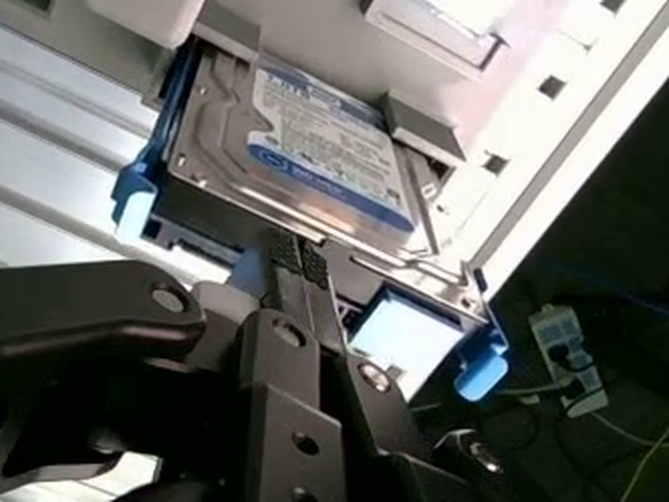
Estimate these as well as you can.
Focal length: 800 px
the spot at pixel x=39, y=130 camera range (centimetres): 35.6
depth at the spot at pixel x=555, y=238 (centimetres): 132.6
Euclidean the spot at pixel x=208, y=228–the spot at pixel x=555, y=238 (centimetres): 117.5
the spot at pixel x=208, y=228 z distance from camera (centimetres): 21.3
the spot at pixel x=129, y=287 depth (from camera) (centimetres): 11.1
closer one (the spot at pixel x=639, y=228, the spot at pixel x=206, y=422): spot at pixel x=206, y=422
